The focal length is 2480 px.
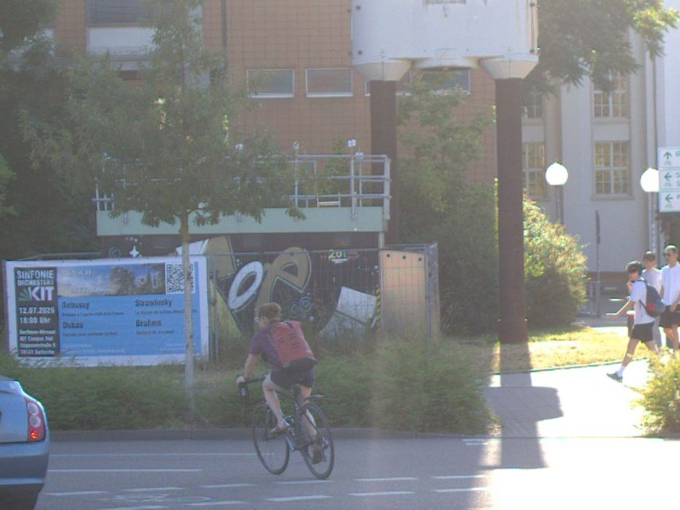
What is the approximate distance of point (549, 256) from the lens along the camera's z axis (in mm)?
51271

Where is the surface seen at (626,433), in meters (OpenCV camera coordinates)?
(3.37, 2.08, 29.03)

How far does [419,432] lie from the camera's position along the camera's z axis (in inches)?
1157

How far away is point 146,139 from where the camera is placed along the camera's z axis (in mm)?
31465

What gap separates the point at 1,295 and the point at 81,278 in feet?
27.1

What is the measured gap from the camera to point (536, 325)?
47.3 metres

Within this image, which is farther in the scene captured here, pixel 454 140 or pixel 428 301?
pixel 454 140

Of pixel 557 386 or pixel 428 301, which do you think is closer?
pixel 557 386

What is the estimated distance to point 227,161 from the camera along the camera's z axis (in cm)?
3026

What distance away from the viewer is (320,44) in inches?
2702

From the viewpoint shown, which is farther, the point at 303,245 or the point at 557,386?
the point at 303,245

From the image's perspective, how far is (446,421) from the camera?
29654 millimetres

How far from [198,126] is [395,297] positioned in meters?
11.2

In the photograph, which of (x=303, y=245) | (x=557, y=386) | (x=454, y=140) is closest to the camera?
(x=557, y=386)

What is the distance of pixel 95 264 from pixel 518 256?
12.7 meters

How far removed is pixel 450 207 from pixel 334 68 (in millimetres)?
16491

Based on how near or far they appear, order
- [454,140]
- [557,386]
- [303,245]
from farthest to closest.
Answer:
[454,140]
[303,245]
[557,386]

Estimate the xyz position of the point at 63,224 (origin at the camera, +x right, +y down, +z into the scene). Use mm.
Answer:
(-5415, -588, 48718)

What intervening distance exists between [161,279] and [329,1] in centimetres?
2937

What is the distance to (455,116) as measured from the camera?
5603 cm

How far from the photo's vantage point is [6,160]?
1720 inches

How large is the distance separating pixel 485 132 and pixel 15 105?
38.0 ft

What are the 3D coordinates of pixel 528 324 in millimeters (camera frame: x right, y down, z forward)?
(3591, 1307, 47306)
